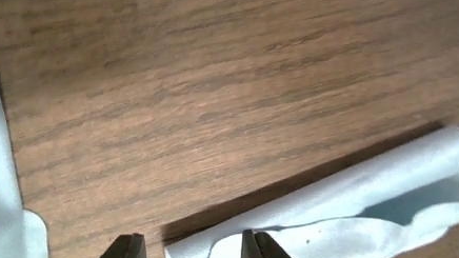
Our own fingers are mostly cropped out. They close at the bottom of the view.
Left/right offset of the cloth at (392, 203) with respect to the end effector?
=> right 8.8 cm
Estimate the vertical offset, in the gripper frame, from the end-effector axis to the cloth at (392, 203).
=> down 4.4 cm
